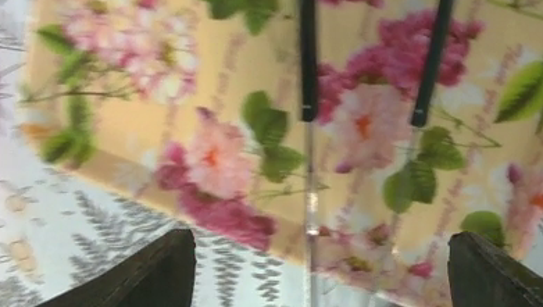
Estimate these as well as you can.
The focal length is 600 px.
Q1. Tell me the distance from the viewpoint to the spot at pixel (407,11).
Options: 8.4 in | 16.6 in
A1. 8.4 in

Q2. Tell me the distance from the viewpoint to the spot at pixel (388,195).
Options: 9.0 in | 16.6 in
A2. 9.0 in

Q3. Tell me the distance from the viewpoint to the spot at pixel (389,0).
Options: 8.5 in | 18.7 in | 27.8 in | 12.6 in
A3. 8.5 in

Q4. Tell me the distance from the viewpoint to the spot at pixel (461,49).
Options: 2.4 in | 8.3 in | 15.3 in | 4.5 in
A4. 8.3 in

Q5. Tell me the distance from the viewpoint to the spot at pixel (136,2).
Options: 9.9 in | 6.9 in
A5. 9.9 in

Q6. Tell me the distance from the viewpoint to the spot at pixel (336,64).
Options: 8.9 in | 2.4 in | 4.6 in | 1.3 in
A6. 8.9 in

